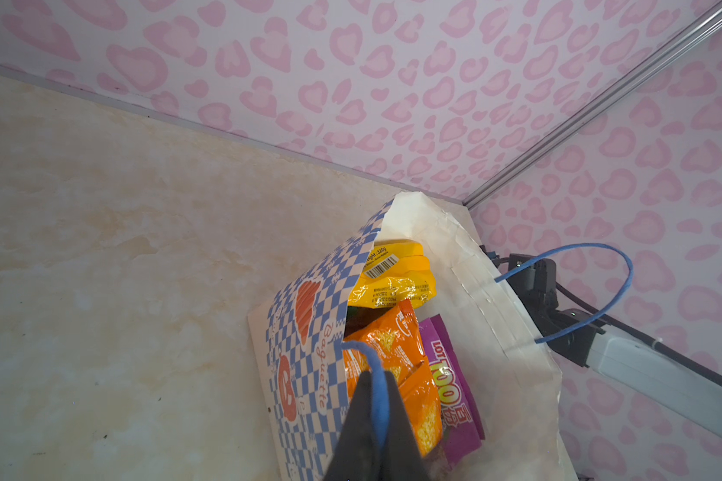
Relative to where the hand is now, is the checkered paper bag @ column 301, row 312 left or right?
left
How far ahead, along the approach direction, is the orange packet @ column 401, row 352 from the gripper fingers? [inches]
roughly 5.5 inches
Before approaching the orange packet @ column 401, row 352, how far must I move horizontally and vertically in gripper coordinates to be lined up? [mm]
right: 29 millimetres and down: 149 millimetres
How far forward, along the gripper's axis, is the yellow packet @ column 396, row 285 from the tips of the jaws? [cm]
roughly 19.9 centimetres
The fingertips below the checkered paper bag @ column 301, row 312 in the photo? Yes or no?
yes
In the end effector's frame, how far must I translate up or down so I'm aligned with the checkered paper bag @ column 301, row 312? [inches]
down: 3.7 inches
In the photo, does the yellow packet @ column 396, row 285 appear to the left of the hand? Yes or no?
no
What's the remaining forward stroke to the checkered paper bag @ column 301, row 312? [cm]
roughly 13.4 centimetres
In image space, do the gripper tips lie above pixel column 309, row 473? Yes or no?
yes
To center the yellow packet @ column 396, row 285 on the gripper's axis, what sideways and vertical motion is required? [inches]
right: 1.1 inches and down: 4.7 inches
